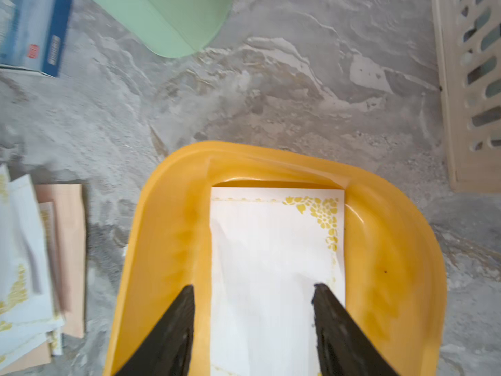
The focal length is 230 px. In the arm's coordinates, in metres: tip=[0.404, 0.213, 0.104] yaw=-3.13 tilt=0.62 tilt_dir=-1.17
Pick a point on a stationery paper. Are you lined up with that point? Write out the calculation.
Stationery paper: pixel (277, 229)
Spot straight below the gripper: (285, 253)
Offset right in the image ≈ -0.005 m
Offset up in the image ≈ 0.015 m
Image right, in the arm's axes = (cos(yaw), sin(yaw)) = (cos(-3.13), sin(-3.13)) = (-1.000, -0.012)
Image up, in the arm's axes = (-sin(yaw), cos(yaw)) = (0.012, -1.000)
Move = offset right · image right + offset up · image up = -0.005 · (-1.000, -0.012) + 0.015 · (0.012, -1.000) = (0.005, -0.015) m
Target = tip + move = (0.404, 0.213) + (0.005, -0.015) = (0.409, 0.198) m
Distance to move = √(0.005² + (-0.015)²) = 0.016 m
Lined up (within 0.02 m)? 0.016 < 0.02, so yes
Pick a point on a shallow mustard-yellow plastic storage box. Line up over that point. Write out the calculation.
Shallow mustard-yellow plastic storage box: pixel (396, 288)
Spot straight below the gripper: (285, 253)
Offset right in the image ≈ 0.067 m
Offset up in the image ≈ -0.010 m
Image right, in the arm's axes = (cos(yaw), sin(yaw)) = (cos(-3.13), sin(-3.13)) = (-1.000, -0.012)
Image up, in the arm's axes = (-sin(yaw), cos(yaw)) = (0.012, -1.000)
Move = offset right · image right + offset up · image up = 0.067 · (-1.000, -0.012) + (-0.010) · (0.012, -1.000) = (-0.067, 0.009) m
Target = tip + move = (0.404, 0.213) + (-0.067, 0.009) = (0.337, 0.222) m
Distance to move = √((-0.067)² + 0.009²) = 0.068 m
Lined up already (within 0.02 m)? 0.068 ≥ 0.02, so no
